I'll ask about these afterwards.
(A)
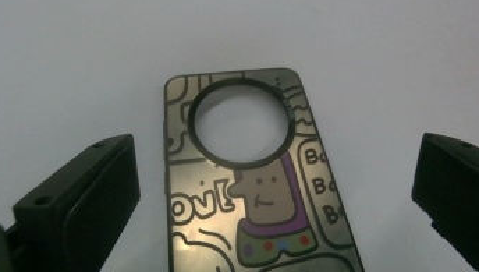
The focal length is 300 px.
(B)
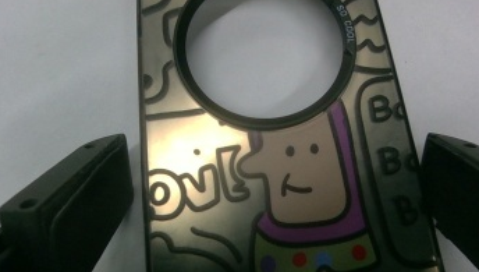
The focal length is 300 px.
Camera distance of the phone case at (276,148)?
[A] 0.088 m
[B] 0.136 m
[A]
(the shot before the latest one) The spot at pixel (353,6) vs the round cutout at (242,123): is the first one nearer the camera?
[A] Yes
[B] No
[B]
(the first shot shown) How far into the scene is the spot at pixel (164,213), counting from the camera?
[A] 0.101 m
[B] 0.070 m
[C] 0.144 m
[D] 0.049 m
[C]
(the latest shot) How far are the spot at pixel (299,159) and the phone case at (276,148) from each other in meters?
0.007 m
